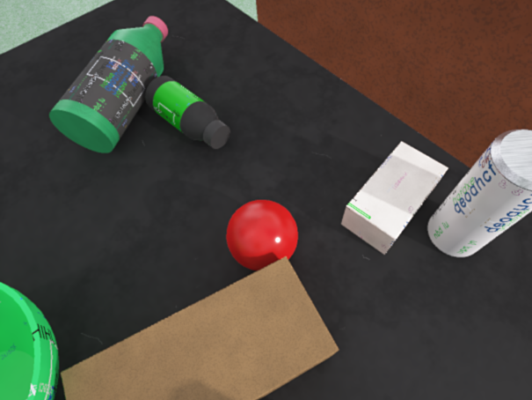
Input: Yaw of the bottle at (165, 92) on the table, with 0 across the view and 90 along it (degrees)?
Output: 43
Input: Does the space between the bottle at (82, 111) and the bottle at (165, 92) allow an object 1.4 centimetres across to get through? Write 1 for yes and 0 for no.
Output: 0
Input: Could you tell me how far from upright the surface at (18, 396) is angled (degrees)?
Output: 90
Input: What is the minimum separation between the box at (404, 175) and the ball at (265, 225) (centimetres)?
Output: 5.1
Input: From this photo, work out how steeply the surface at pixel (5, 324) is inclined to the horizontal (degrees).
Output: 48
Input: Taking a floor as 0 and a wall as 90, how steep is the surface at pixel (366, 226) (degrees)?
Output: 90
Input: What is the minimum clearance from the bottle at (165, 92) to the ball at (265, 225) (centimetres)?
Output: 9.9
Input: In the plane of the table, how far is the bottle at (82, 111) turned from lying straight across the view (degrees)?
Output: 73
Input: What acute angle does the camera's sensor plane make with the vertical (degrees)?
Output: 60
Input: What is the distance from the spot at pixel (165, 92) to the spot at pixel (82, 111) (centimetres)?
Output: 9.0
